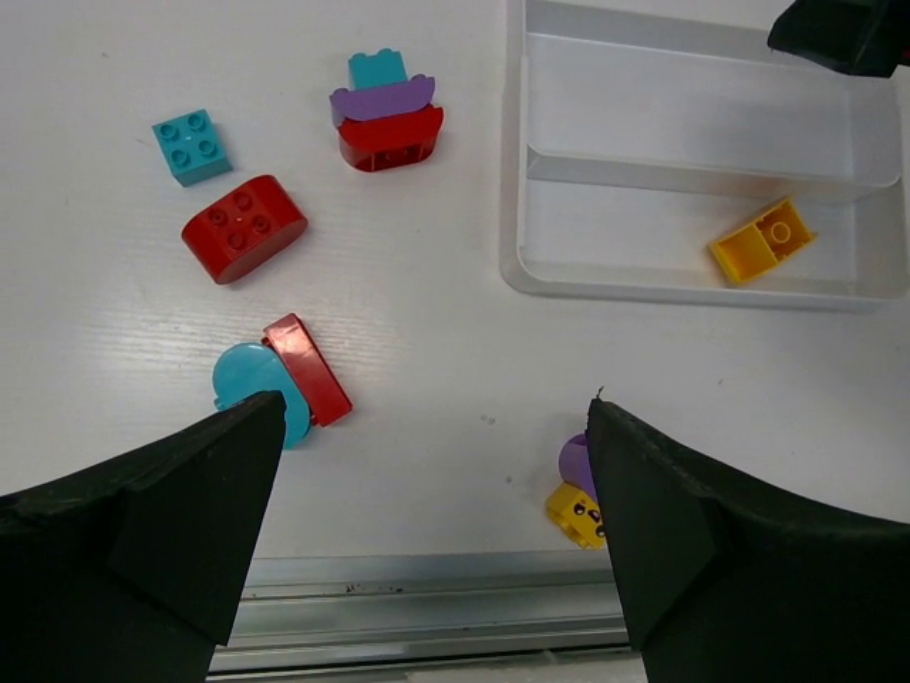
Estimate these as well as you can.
Operator: Euclidean distance, fingertips → the teal square, in cm? Format: JSON
Robot: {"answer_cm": 25.5}
Operator: What's the remaining forward stroke to the yellow brick, in cm? Format: JSON
Robot: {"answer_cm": 18.7}
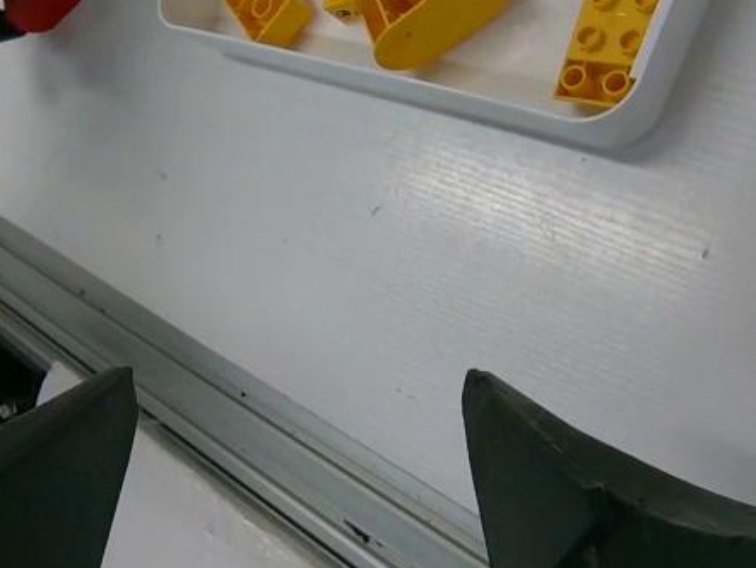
Operator: Euclidean distance, fingertips → the tray seen at column 445, row 89, in cm? Format: JSON
Robot: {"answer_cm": 17.5}
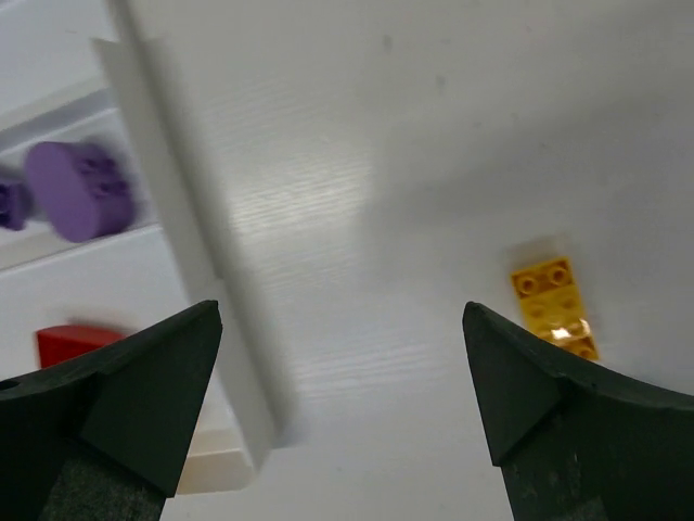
Operator: Euclidean distance, fingertips → the loose yellow lego seen at column 554, row 304, in cm? Format: JSON
Robot: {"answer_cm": 13.9}
